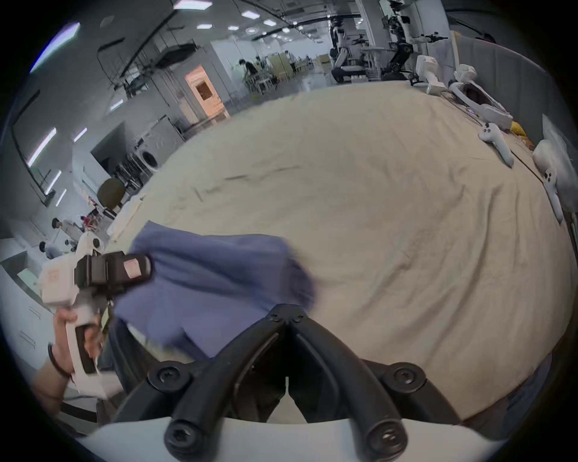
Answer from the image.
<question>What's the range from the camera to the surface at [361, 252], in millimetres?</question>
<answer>About 170 millimetres.</answer>
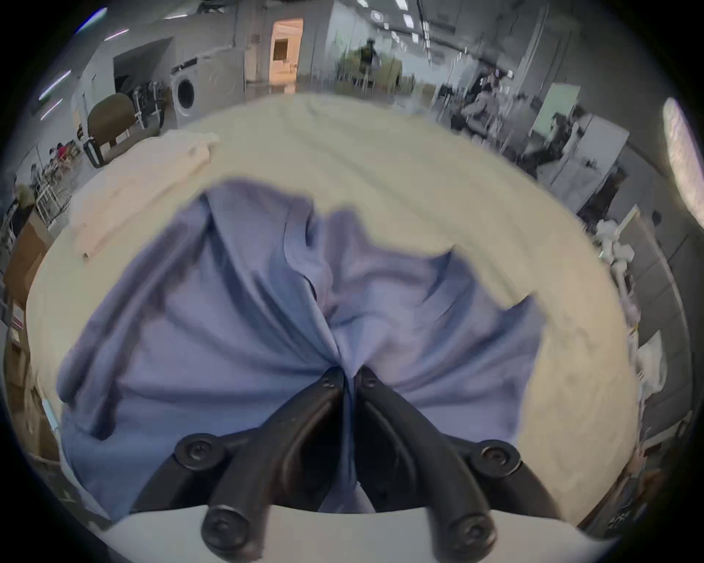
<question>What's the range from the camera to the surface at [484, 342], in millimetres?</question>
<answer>About 156 millimetres.</answer>
